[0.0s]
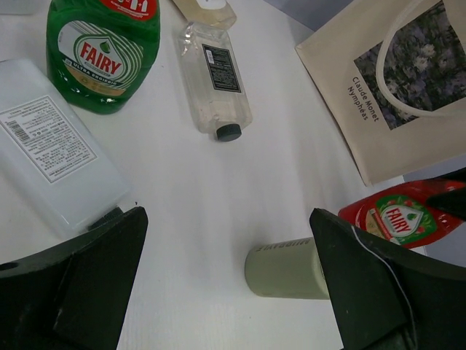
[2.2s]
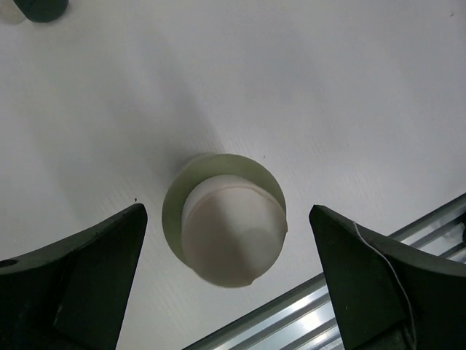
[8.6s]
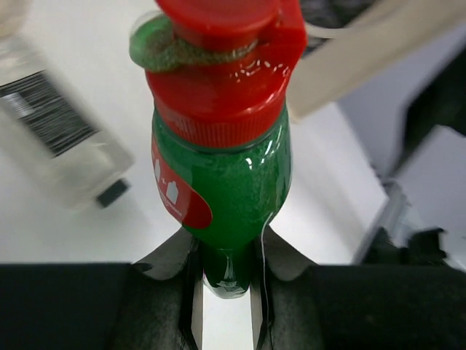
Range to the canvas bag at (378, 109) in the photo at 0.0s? 578 millimetres.
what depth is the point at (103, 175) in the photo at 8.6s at 279 millimetres.
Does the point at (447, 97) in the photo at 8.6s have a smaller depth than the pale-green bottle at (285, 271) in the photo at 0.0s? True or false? True.
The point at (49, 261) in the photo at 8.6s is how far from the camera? 263 millimetres.
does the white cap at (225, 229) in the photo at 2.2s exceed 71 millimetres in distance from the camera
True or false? True.
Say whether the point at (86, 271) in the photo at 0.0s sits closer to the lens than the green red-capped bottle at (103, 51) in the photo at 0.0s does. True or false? True.
